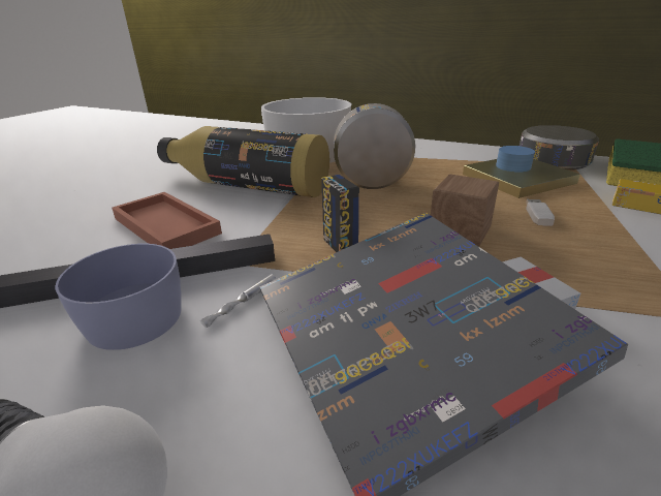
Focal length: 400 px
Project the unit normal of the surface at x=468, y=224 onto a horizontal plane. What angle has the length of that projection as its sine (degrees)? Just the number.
90
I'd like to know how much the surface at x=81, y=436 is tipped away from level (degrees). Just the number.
13
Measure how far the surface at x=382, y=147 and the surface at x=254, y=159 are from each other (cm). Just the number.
13
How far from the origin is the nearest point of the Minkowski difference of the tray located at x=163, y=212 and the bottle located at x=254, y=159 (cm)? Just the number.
4
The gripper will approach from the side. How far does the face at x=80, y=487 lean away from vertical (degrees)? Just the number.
53
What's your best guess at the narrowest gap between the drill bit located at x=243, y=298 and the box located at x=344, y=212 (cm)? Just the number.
6
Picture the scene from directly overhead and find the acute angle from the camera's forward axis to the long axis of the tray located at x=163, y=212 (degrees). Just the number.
45
